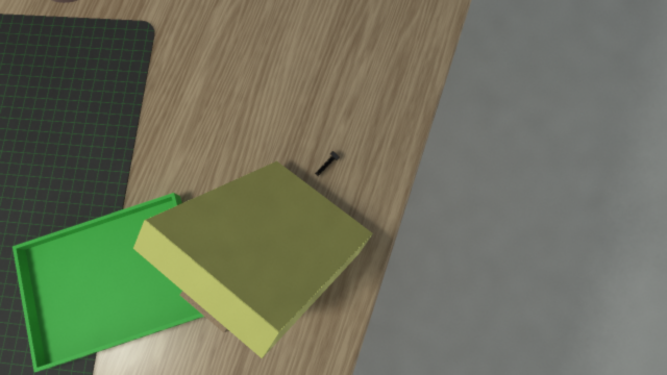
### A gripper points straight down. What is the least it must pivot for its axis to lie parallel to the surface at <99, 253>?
90 degrees.

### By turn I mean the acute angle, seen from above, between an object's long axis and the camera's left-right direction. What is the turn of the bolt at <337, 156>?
47 degrees.

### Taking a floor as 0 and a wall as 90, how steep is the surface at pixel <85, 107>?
0 degrees.

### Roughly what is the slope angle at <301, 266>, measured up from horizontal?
55 degrees.

